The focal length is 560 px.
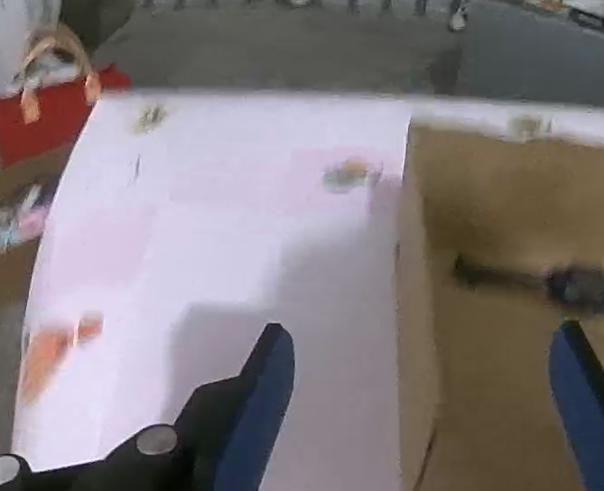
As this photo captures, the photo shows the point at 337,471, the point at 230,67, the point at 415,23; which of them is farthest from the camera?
the point at 415,23

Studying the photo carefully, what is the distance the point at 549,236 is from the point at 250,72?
1528mm

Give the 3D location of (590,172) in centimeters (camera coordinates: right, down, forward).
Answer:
(20.3, -5.0, 35.4)

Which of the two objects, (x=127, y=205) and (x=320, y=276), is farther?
(x=127, y=205)

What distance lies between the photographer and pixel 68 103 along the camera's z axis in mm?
1157

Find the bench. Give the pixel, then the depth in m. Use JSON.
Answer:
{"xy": [240, 256], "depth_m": 0.423}

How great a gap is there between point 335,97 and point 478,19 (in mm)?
789

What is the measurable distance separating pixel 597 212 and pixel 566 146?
0.225ft

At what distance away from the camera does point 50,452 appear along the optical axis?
300 mm

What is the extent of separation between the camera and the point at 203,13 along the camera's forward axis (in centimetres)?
220.6

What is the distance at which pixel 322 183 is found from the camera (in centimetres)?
49.2

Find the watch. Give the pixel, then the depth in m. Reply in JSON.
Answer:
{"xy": [579, 288], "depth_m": 0.368}

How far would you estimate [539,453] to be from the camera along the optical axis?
0.200 m

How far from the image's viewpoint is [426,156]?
0.363 meters

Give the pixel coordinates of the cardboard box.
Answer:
(484, 437)

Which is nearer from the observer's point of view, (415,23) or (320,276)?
(320,276)

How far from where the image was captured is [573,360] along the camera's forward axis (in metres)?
0.094

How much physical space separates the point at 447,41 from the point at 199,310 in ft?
6.420

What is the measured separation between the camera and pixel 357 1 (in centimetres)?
222.7

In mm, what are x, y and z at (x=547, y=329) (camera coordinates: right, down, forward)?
(169, 62, 360)
